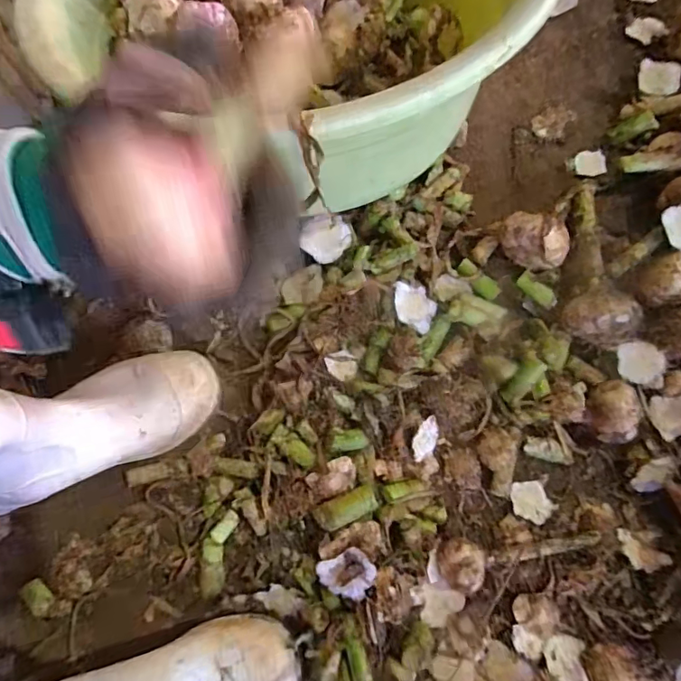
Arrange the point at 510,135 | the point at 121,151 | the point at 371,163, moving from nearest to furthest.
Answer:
the point at 121,151, the point at 371,163, the point at 510,135

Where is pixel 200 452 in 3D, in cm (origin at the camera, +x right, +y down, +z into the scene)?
(-13.2, 10.6, 47.8)

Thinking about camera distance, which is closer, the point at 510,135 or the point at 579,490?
the point at 579,490

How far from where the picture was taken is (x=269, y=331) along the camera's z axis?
1.698ft

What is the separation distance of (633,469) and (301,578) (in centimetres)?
31.6

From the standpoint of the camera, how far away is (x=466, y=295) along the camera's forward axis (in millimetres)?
519

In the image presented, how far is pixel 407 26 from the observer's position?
464mm

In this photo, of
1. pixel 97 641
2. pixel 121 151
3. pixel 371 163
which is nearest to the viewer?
pixel 121 151

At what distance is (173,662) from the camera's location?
1.302 ft

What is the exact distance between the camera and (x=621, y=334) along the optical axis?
467 millimetres

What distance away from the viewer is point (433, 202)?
54.1cm

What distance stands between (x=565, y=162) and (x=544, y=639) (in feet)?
1.576

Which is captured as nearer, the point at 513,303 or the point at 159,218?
the point at 159,218

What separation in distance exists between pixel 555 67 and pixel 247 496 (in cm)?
61.8

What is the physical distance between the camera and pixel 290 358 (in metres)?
0.486

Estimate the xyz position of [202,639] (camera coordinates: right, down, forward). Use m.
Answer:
(-0.112, 0.242, 0.410)

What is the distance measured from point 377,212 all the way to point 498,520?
0.324m

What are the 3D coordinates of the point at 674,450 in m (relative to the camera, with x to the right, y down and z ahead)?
(0.300, 0.099, 0.455)

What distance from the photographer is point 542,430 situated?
1.574 feet

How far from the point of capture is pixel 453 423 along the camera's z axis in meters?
0.478

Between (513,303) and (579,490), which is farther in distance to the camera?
(513,303)

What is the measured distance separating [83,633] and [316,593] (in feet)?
0.727

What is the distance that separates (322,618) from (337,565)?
4.1cm
